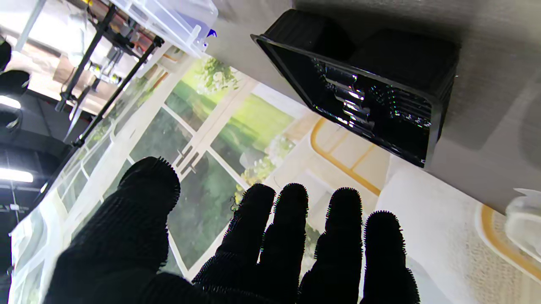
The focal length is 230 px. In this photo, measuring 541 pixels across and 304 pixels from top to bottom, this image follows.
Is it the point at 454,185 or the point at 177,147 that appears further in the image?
the point at 177,147

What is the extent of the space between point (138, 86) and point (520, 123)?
962 mm

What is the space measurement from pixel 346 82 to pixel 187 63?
0.689m

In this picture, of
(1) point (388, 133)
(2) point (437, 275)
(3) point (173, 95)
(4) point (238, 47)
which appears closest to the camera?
(1) point (388, 133)

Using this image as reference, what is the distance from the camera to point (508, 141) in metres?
0.160

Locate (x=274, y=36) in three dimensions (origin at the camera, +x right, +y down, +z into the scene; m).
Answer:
(0.008, -0.097, 0.180)

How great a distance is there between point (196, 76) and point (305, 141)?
0.420 meters

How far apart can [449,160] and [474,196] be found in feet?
0.285

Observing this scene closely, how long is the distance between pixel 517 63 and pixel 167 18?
1.003 ft

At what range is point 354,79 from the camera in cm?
16.5

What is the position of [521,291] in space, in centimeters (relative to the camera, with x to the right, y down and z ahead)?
(28.8, 14.5, 25.1)

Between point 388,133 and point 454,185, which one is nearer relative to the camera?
point 388,133

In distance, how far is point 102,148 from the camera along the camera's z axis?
82.6cm

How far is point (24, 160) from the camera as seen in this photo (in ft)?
8.361

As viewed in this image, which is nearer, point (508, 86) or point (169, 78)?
point (508, 86)

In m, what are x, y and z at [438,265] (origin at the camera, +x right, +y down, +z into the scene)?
(0.224, 0.134, 0.293)

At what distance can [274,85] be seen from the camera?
50.2cm

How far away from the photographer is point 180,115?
0.665 metres

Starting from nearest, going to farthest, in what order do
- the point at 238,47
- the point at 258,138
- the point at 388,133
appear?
the point at 388,133
the point at 238,47
the point at 258,138

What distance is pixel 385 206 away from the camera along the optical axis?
348mm

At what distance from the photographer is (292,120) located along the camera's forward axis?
19.16 inches

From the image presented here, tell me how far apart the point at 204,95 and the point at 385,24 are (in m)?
0.564

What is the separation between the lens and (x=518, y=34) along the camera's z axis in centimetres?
9.4
